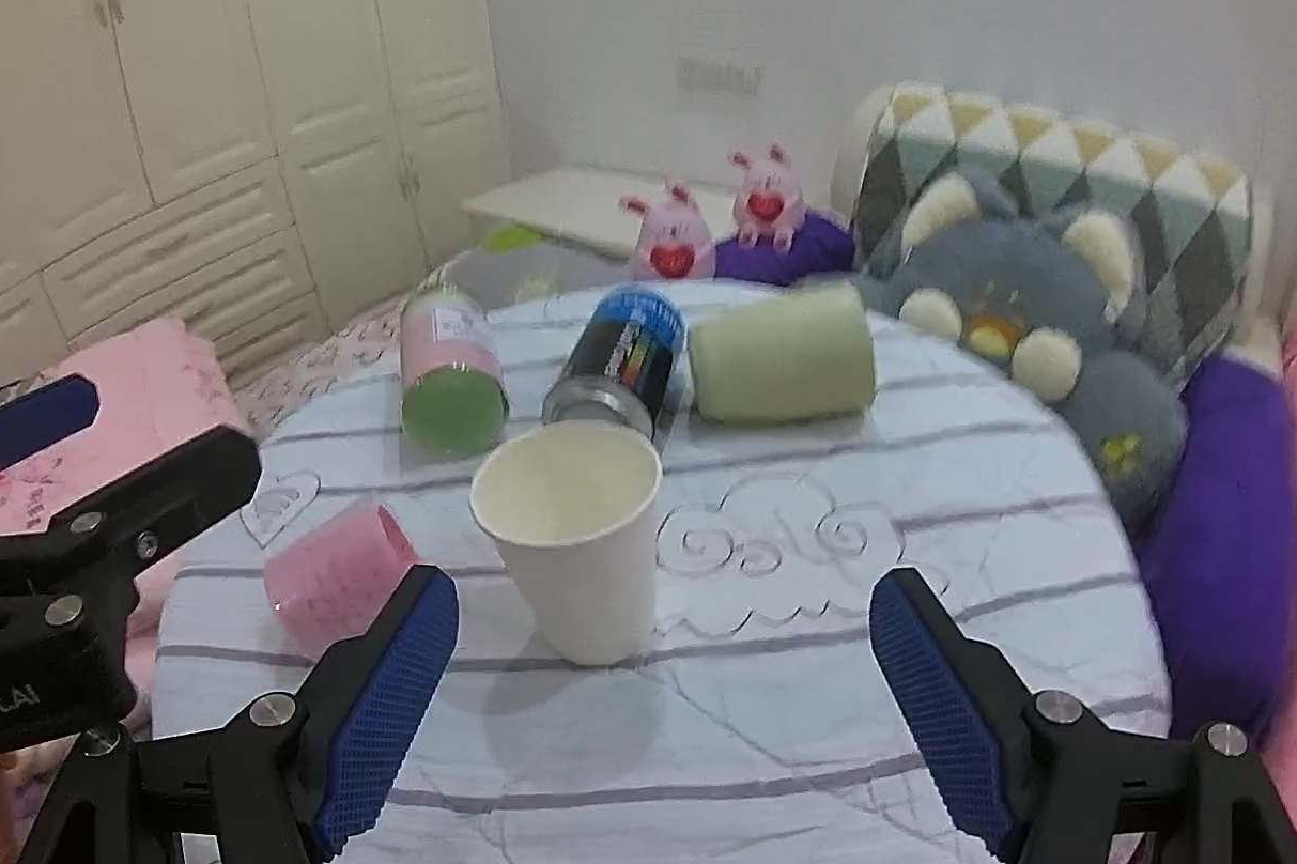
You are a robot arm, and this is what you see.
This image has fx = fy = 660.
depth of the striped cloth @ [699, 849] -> Roughly 8 in.
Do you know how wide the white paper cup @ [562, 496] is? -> Roughly 2 in.
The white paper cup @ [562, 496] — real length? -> Roughly 4 in.
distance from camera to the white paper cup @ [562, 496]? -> Roughly 11 in.
